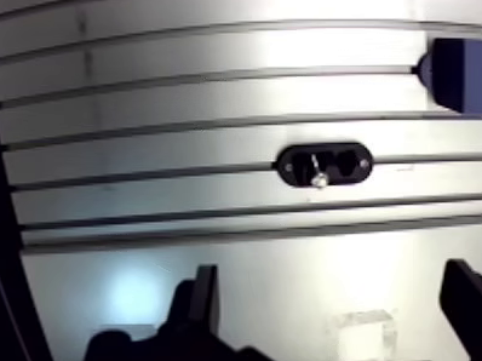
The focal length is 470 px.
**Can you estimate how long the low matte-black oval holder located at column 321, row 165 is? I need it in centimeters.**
10.9 cm.

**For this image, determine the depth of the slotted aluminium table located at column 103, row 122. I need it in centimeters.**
47.4 cm.

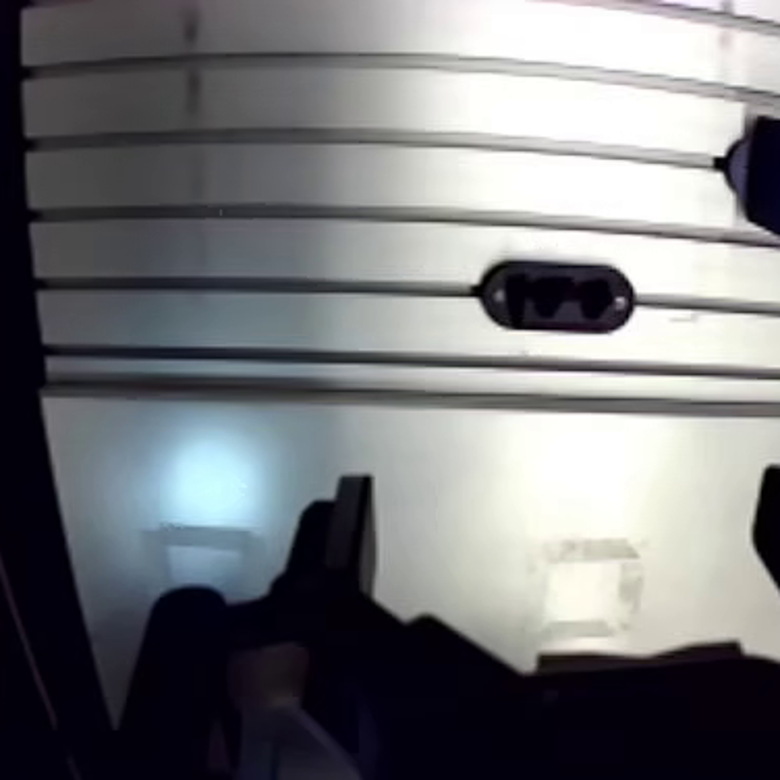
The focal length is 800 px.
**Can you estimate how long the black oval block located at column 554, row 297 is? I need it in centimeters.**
11.0 cm.

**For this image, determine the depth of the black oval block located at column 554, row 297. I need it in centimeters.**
51.2 cm.

